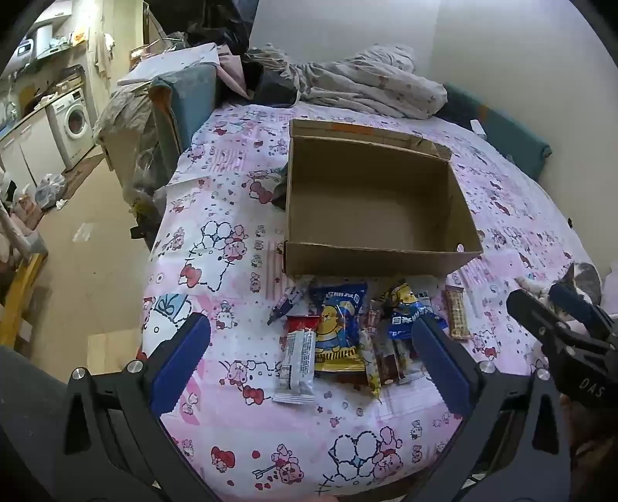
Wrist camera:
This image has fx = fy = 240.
Can you tell how far point <432, 122> is from the camera (mm)? Roughly is fine. Answer: 998
Is point <389, 316> farther from the camera than point <290, 104>, or is it the other way around? Answer: point <290, 104>
checking depth order, point <290, 50> or point <437, 245> nearer the camera? Answer: point <437, 245>
Give me the depth of point <181, 309>. Answer in mm. Roughly is fine. Answer: 274
Point <191, 272> is how far from the camera (mm)? Roughly is fine. Answer: 312
